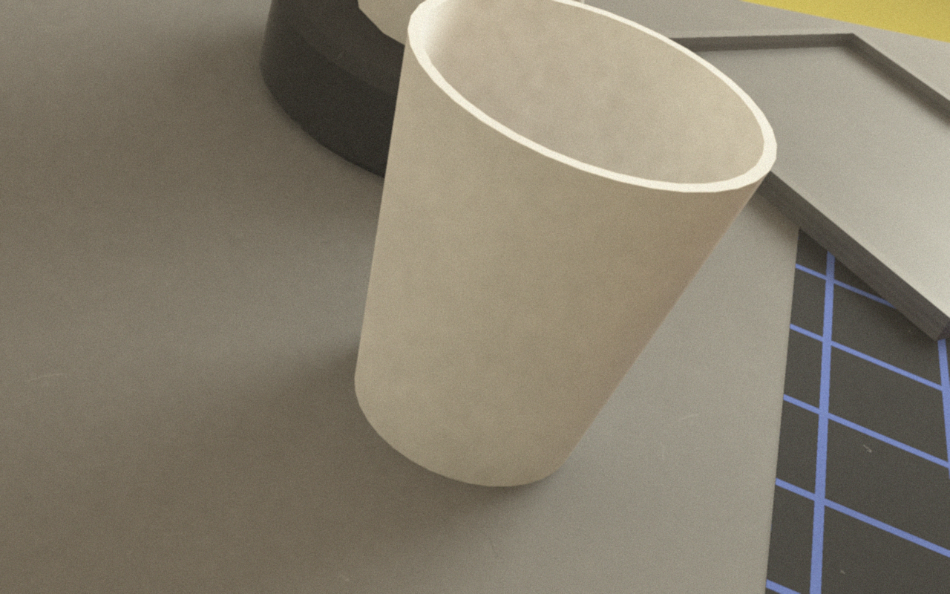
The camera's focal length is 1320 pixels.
Q1. In this picture, how far from the camera is the cup at [536, 232]? Tell me briefly.
A1. I'd say 27.2 cm.

Q2. Estimate how far from the lens the spot at [56, 513] is. Tell me briefly.
A2. Roughly 27.9 cm.

Q3. Find the distance between the spot at [617, 321] and the cup at [536, 232]. Tell me briefly.
A3. They're about 3.3 cm apart.

Q4. The spot at [750, 182]: less than 50 cm from camera?
A4. Yes.

Q5. I want the depth gap: how far behind the spot at [627, 380] is the spot at [754, 0]? Tell me briefly.
A5. The spot at [754, 0] is 286.6 cm farther back.

Q6. Need the closer of the spot at [716, 223] and the spot at [837, 531] to the camera. Tell me briefly.
A6. the spot at [716, 223]

Q7. What's the z-distance of the spot at [617, 321] from the camera? Tell me briefly.
A7. Estimated at 29.2 cm.

